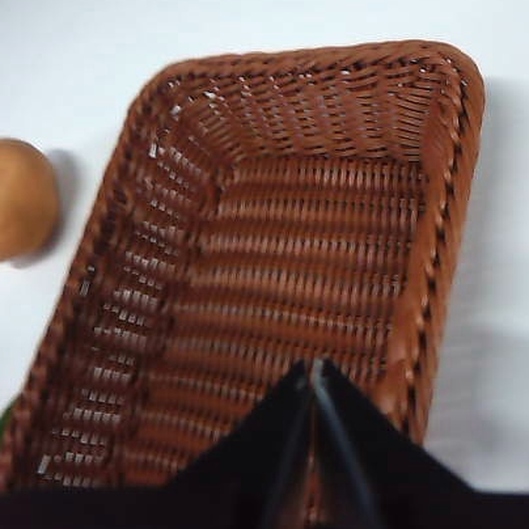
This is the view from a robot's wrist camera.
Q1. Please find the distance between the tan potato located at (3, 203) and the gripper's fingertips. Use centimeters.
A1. Distance is 31.9 centimeters.

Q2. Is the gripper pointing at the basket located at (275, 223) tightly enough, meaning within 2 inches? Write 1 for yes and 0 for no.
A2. 1

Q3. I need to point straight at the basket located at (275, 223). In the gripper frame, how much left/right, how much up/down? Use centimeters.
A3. It's 2.3 centimeters to the left and 2.9 centimeters down.

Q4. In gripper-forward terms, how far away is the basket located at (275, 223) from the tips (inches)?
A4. Approx. 8.6 inches.

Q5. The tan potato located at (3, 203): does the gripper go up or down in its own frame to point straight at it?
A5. Go down.

